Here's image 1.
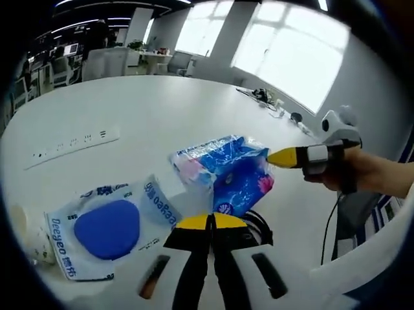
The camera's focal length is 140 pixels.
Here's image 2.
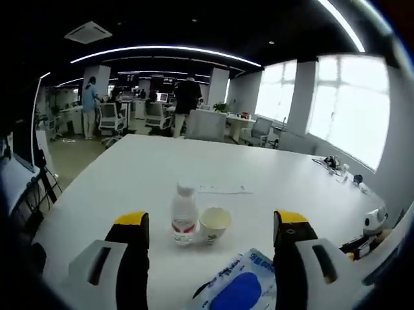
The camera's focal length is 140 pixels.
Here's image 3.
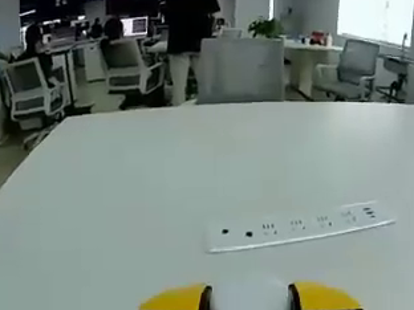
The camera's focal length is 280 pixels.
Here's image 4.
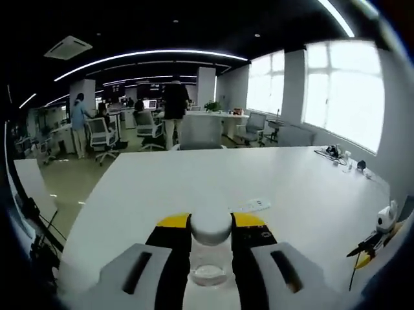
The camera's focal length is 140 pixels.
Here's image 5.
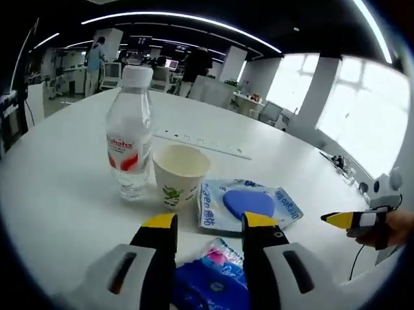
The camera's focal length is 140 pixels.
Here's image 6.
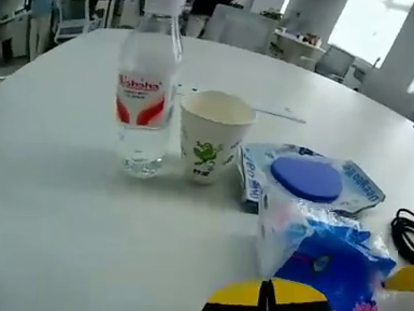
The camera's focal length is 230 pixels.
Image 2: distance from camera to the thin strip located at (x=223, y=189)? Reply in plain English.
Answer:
It's about 51.2 cm away.
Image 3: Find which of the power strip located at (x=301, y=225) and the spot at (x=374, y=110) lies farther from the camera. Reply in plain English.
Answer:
I think the spot at (x=374, y=110).
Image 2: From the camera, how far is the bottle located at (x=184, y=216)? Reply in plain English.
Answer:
22.3 cm or so.
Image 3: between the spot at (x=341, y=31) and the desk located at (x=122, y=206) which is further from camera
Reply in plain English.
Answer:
It would be the spot at (x=341, y=31).
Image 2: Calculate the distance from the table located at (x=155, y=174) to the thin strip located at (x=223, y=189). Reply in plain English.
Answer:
Around 27.9 cm.
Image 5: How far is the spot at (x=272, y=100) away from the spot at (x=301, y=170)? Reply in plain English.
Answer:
The distance is about 383.5 cm.
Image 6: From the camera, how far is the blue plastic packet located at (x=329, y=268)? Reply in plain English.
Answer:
About 13.1 cm from the camera.
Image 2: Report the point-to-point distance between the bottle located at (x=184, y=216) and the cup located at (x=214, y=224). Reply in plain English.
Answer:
It's about 7.8 cm.
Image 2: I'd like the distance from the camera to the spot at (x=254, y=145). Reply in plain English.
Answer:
About 284.0 cm from the camera.
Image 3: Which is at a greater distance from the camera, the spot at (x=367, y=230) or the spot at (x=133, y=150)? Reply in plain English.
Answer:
The farther one is the spot at (x=133, y=150).
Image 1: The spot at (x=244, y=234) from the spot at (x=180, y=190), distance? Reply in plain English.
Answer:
16.8 cm
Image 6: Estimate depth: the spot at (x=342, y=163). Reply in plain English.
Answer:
Somewhere near 32.5 cm.
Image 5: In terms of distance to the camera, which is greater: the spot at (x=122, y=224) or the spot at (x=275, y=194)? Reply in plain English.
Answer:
The spot at (x=275, y=194), by depth.
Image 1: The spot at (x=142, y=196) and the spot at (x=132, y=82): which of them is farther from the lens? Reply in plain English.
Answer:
The spot at (x=132, y=82) is more distant.
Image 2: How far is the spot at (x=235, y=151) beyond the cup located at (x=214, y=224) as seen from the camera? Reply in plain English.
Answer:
Estimated 67.2 cm.
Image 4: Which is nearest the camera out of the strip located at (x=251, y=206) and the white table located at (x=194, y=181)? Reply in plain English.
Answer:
The strip is nearer.
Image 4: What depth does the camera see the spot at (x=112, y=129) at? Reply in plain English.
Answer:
The camera is 235.5 cm from the spot at (x=112, y=129).
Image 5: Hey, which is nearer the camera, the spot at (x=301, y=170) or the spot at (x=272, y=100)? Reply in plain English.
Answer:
The spot at (x=301, y=170) is closest.
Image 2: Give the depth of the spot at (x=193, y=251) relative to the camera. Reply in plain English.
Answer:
Roughly 25.5 cm from the viewpoint.
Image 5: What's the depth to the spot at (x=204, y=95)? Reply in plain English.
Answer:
Depth: 143.3 cm.
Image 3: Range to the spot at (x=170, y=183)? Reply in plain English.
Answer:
Its depth is about 49.2 cm.
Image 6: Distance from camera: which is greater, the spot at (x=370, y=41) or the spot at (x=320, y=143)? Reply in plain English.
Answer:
Farther: the spot at (x=370, y=41)
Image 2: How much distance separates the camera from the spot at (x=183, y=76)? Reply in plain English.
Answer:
Around 518.5 cm.
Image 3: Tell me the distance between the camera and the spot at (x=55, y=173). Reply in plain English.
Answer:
Looks like 54.5 cm.
